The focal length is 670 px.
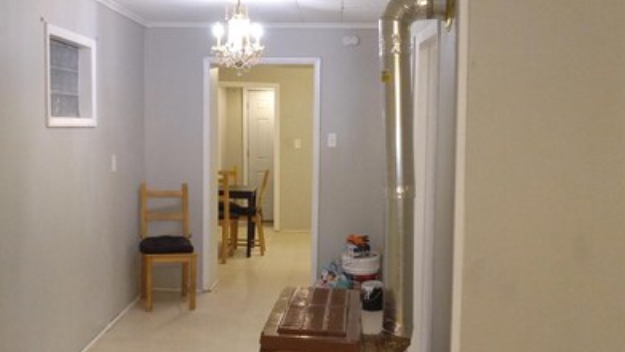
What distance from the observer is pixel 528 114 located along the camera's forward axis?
2.28m

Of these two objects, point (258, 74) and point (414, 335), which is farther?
point (258, 74)

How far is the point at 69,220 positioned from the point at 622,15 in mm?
2885

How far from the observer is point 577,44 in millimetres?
2252

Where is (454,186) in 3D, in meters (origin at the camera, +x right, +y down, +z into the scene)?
(0.48, 0.04, 2.33)

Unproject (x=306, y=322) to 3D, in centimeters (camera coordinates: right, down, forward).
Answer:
(-2, 54, 247)

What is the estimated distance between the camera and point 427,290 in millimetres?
3496

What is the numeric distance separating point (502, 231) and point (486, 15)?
72 cm

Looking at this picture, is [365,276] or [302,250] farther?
[302,250]

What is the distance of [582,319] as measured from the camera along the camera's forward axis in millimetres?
2299

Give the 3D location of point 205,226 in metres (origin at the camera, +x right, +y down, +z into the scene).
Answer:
(-0.87, 0.41, 5.46)

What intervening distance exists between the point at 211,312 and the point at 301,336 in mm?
2749

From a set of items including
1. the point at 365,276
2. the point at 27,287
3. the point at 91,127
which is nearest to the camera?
the point at 27,287

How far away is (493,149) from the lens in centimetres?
228

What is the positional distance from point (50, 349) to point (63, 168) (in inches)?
37.7

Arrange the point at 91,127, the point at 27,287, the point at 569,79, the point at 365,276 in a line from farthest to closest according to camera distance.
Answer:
1. the point at 365,276
2. the point at 91,127
3. the point at 27,287
4. the point at 569,79

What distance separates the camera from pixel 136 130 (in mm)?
5134

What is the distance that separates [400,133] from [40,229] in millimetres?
1884

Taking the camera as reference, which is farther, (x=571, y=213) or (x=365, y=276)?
(x=365, y=276)

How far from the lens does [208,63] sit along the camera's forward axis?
5.34 meters

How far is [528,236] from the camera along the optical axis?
2299 mm

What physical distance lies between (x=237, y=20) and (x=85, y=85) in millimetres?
1027

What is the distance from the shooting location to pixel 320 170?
18.0 ft
